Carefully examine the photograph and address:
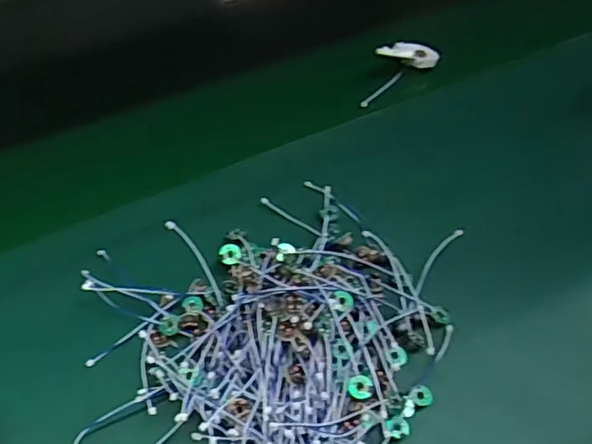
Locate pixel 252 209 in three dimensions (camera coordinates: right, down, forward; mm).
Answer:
(-44, -11, 556)

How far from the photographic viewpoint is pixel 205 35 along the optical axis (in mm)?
2081

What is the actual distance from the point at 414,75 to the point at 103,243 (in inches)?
16.71

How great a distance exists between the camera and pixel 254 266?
0.49m

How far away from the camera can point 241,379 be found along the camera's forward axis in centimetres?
40.8

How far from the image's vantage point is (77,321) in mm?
459

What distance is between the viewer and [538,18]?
2.916ft

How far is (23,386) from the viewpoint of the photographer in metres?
0.41

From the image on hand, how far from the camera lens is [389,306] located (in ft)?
1.61

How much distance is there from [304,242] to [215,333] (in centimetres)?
12.8

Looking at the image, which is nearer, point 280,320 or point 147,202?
point 280,320

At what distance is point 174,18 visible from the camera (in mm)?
1979

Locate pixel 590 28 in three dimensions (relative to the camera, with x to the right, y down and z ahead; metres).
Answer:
(0.364, -0.237, 0.835)

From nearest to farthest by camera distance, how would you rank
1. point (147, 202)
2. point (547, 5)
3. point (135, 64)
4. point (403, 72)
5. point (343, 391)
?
point (343, 391) → point (147, 202) → point (403, 72) → point (547, 5) → point (135, 64)

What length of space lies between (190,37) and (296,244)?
170.9cm

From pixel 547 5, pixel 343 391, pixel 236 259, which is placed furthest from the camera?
pixel 547 5

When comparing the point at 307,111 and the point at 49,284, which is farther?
the point at 307,111

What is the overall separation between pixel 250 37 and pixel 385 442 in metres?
1.86

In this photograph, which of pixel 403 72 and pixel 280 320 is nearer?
pixel 280 320

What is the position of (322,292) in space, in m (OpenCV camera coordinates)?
(0.019, 0.057, 0.463)

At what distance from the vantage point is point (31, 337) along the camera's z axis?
0.44 metres

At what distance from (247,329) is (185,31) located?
1.80 m

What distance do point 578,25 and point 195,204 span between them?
23.20 inches
